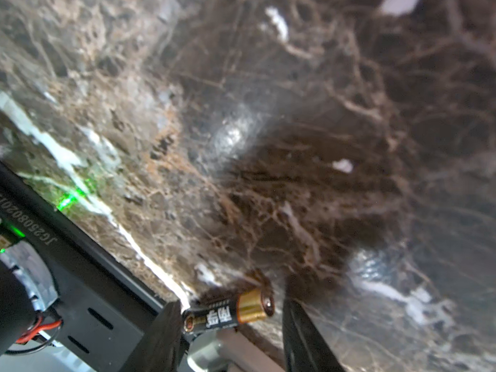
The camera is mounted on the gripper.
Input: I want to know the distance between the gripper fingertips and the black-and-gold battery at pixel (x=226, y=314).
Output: 0.003 m
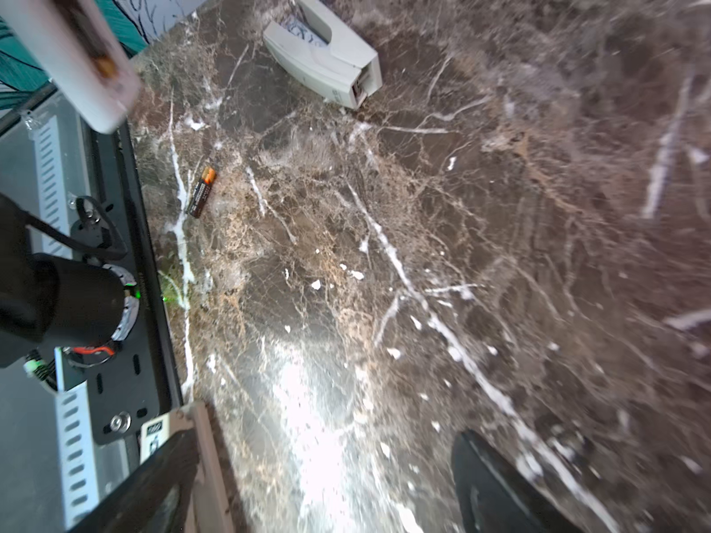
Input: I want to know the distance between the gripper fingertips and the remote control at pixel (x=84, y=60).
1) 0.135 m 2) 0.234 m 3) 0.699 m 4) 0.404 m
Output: 2
